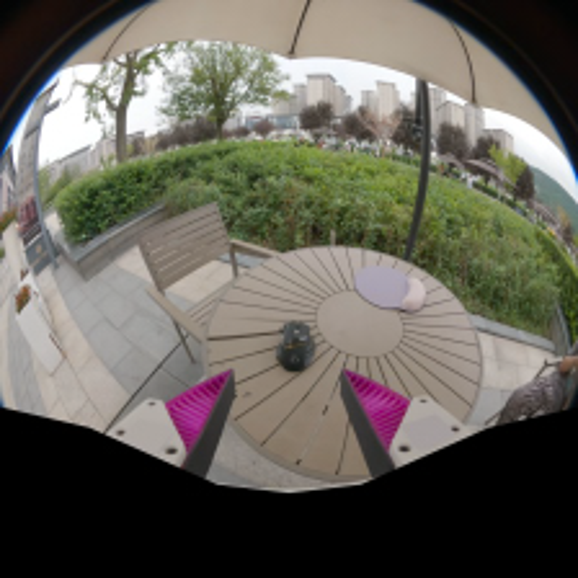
Question: Give a pixel on a light round mouse mat, and its distance along the optical axis in mm.
Answer: [390, 285], 697 mm

Question: Locate the parasol pole and estimate the distance from the camera (mm).
Answer: [421, 171], 881 mm

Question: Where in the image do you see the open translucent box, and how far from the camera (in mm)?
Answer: This photo doesn't show any open translucent box.

